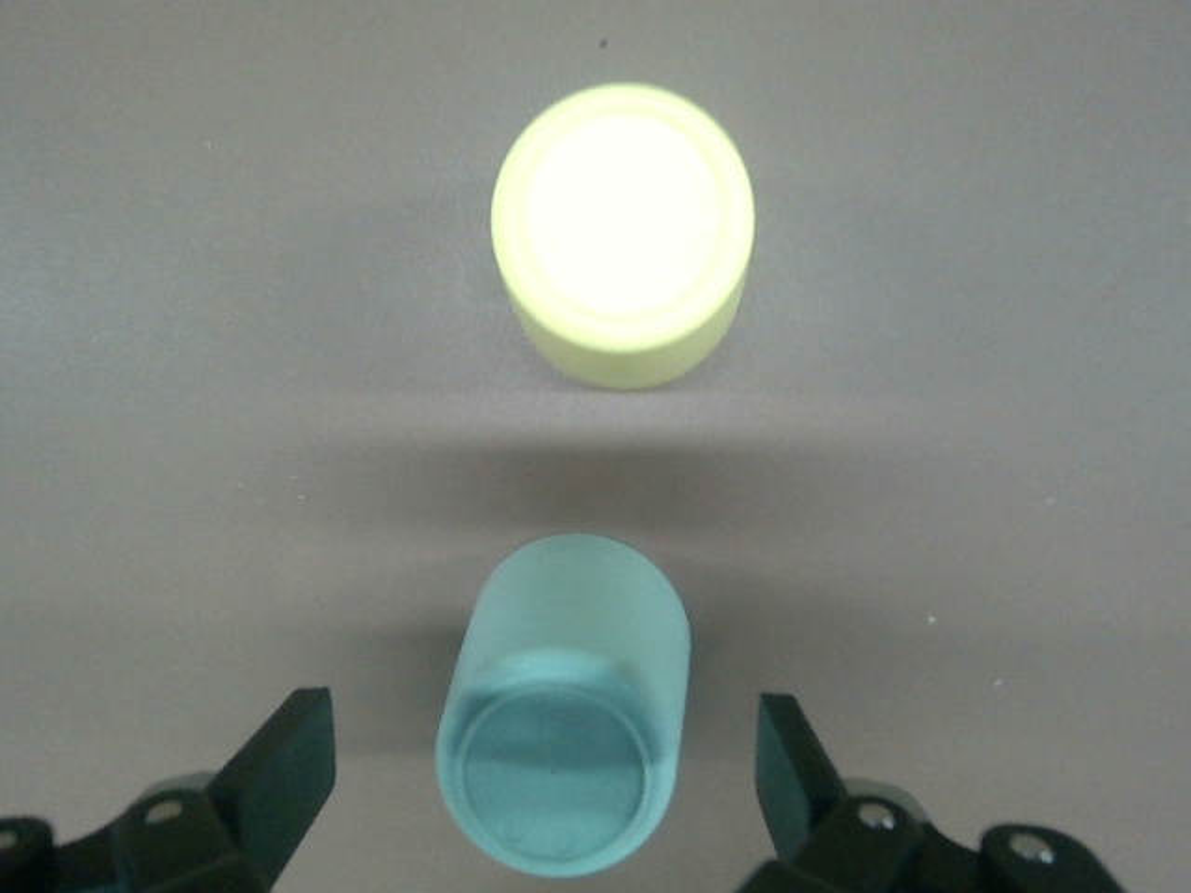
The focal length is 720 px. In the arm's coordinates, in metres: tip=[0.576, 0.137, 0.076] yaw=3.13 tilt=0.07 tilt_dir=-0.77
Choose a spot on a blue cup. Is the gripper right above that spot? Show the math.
Blue cup: at (561, 733)
Going straight down, the gripper lands at: (552, 711)
Gap right in the image ≈ 0.002 m
Gap up in the image ≈ -0.005 m
Image right, in the arm's axes = (cos(yaw), sin(yaw)) = (cos(3.13), sin(3.13)) = (-1.000, 0.012)
Image up, in the arm's axes = (-sin(yaw), cos(yaw)) = (-0.012, -1.000)
Move = gap right * image right + gap up * image up = 0.002 * (-1.000, 0.012) + (-0.005) * (-0.012, -1.000) = (-0.002, 0.005) m
Target = tip + move = (0.576, 0.137) + (-0.002, 0.005) = (0.574, 0.142) m
Length of the move = sqrt((-0.002)^2 + 0.005^2) = 0.005 m
Lined up (within 0.02 m)? 0.005 < 0.02, so yes
